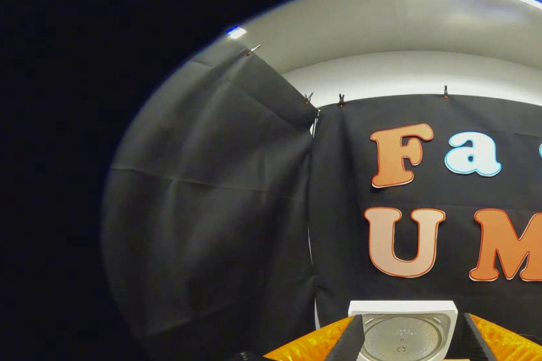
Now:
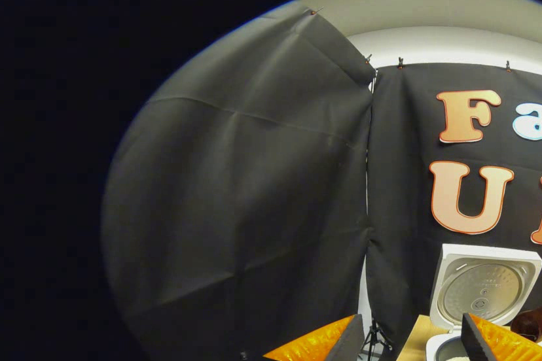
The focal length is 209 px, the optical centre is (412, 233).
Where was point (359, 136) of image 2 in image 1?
[297, 185]
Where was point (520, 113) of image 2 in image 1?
[453, 145]
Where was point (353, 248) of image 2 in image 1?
[301, 295]
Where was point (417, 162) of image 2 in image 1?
[355, 208]
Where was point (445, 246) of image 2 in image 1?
[352, 304]
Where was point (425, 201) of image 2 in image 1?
[365, 248]
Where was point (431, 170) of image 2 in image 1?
[365, 217]
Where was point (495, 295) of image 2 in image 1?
[415, 342]
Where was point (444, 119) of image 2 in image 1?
[376, 162]
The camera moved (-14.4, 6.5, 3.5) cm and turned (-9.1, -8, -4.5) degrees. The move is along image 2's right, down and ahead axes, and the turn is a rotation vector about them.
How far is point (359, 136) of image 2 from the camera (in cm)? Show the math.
Same point in image 1: (297, 185)
Lens distortion: too large to triangulate
Estimated depth ≈ 78.3 cm
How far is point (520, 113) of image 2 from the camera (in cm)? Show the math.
Same point in image 1: (453, 145)
Lens distortion: too large to triangulate
Estimated depth ≈ 66.6 cm
